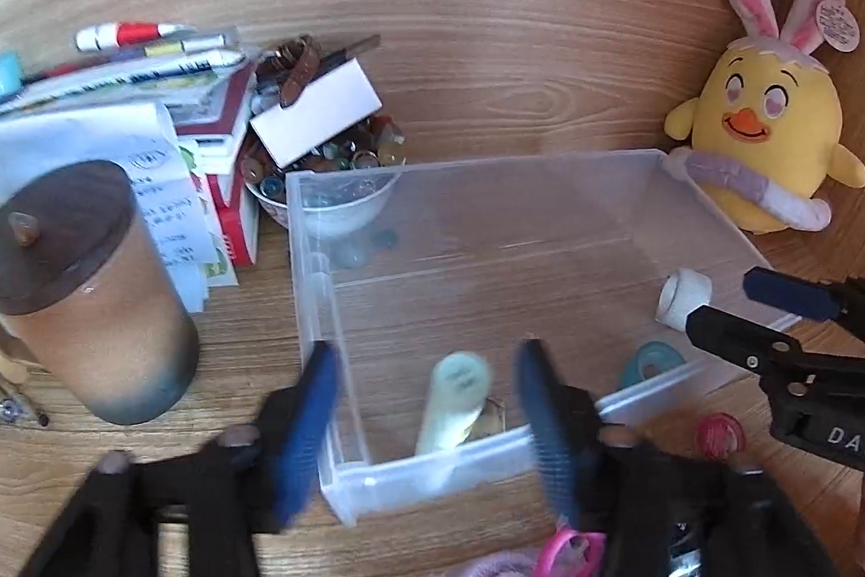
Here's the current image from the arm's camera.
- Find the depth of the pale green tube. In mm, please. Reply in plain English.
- The camera is separated from the pale green tube by 112 millimeters.
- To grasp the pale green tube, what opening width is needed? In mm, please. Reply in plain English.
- The pale green tube is approximately 15 millimeters in width.
